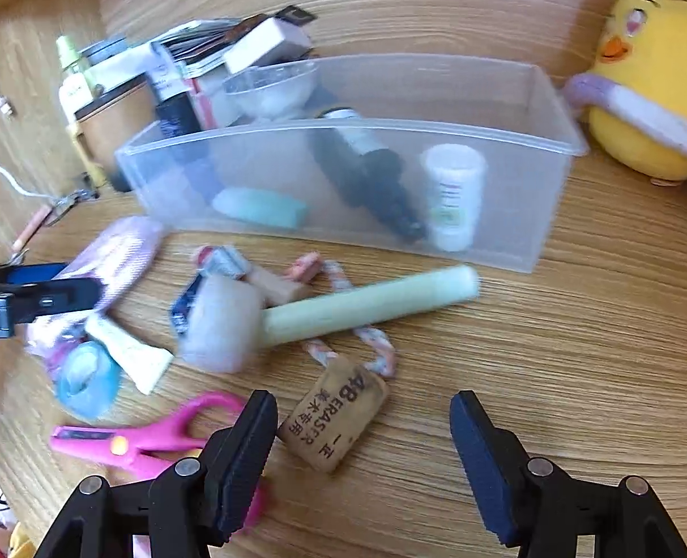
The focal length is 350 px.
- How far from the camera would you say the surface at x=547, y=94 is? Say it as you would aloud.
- one hundred fifty-two millimetres
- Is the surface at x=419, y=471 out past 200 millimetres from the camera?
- no
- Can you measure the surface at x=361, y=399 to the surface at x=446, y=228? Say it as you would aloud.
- eighty-nine millimetres
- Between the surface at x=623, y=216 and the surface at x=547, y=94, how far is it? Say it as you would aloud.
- ninety-nine millimetres
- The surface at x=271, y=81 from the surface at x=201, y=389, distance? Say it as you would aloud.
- two hundred seventy-five millimetres
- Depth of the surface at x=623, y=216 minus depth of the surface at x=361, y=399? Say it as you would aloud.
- fifty-nine millimetres
